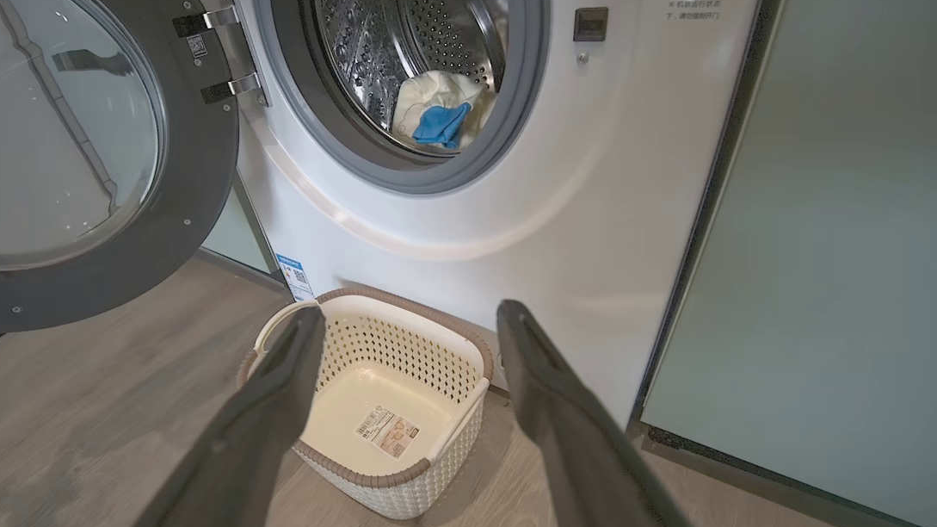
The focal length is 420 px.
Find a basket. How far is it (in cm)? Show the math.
Position in the image: (385, 442)
Edge pixels: (315, 469), (420, 305)
Size in the image = sqrt((420 - 315)^2 + (469 - 305)^2) = 195 px
True size ≈ 23.8 cm
Depth = focal length * true size / size in the image = 420 * 23.8 / 195 = 51.3 cm
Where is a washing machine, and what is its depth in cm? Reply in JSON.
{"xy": [83, 78], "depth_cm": 40.1}
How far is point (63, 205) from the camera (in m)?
0.431
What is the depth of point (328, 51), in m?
0.514
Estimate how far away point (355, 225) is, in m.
0.560
